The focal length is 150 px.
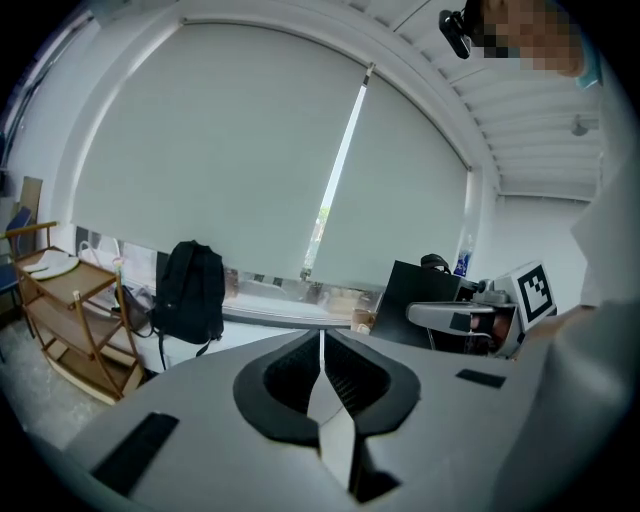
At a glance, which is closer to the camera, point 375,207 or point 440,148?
point 375,207

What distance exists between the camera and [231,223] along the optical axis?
0.723 metres

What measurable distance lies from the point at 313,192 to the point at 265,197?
27.5cm

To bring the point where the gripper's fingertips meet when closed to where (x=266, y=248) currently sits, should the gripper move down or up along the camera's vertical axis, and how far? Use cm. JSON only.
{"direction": "up", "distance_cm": 9.0}

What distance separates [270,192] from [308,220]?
0.266 meters

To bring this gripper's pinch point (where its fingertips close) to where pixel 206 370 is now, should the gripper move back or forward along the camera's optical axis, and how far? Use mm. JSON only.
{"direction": "back", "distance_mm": 68}

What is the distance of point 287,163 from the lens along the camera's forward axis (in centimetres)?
76.2

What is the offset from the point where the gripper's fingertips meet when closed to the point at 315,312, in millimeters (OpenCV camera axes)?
(-60, 442, 1138)

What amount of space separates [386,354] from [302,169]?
0.922m

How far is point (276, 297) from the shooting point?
134.0 cm

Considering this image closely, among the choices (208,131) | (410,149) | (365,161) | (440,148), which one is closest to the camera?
(208,131)

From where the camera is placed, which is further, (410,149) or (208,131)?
(410,149)

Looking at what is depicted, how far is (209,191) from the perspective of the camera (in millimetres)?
647

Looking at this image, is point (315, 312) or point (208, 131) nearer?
point (208, 131)

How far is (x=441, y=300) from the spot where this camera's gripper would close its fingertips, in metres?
0.650

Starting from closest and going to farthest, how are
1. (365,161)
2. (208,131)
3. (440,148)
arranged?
1. (208,131)
2. (365,161)
3. (440,148)

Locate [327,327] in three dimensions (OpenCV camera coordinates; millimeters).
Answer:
(45, 550, 1077)

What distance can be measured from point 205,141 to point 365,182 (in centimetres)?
98.8

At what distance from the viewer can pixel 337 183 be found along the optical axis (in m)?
0.864

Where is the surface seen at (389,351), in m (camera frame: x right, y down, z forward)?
(0.034, 0.048, 0.064)

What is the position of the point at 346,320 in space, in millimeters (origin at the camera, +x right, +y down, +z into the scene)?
(210, 553, 1202)

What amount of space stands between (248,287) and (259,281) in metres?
0.115

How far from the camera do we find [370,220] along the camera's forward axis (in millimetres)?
981

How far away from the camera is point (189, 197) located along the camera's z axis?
0.610m

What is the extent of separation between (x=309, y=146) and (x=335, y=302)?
1.280 m

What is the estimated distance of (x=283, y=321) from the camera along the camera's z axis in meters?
0.959

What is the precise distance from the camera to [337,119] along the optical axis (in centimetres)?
79.2
